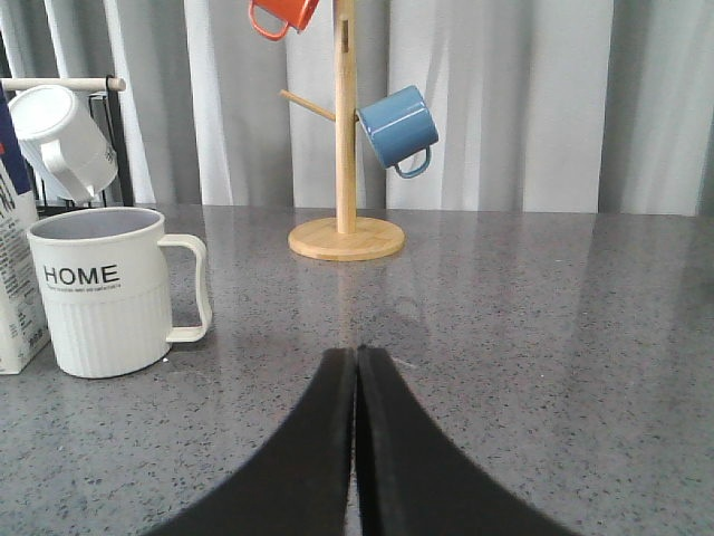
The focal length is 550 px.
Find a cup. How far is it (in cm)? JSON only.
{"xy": [100, 262], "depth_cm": 33.5}
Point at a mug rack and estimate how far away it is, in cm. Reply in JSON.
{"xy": [103, 101], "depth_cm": 63.7}
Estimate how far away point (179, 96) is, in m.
0.78
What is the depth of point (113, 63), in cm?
75.8
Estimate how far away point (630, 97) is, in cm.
69.4
